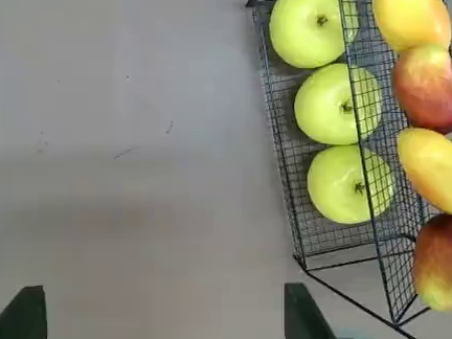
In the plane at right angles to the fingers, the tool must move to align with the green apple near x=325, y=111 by 177 millimeters to the right and 56 millimeters up.
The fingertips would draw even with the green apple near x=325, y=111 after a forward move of 362 millimeters.
